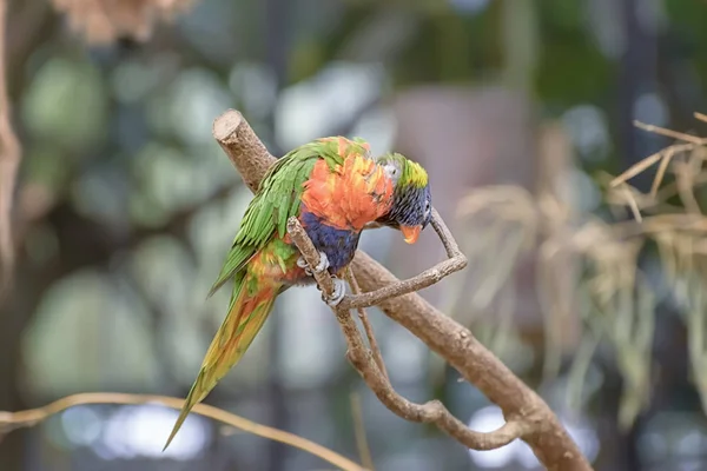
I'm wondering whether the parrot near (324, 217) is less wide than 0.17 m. yes
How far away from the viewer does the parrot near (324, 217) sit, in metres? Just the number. 0.836
